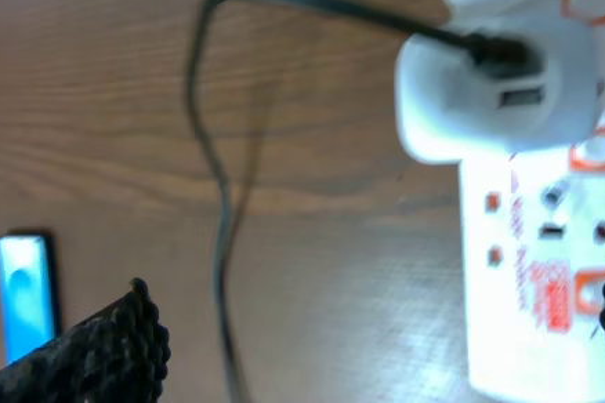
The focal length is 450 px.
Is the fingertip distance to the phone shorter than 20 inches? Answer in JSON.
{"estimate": true}
